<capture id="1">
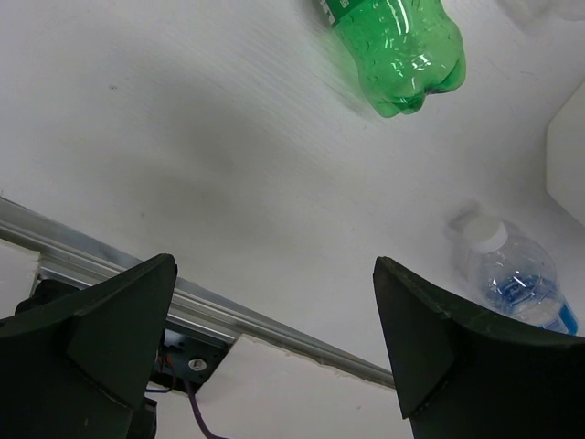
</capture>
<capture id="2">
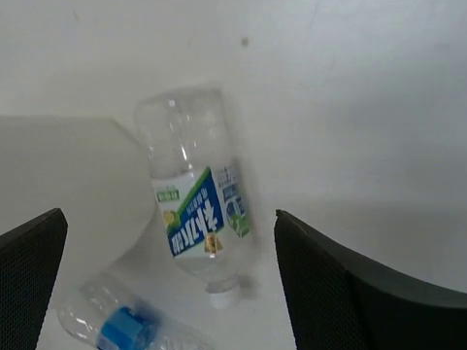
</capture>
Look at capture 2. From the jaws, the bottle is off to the left as seen in the photo.
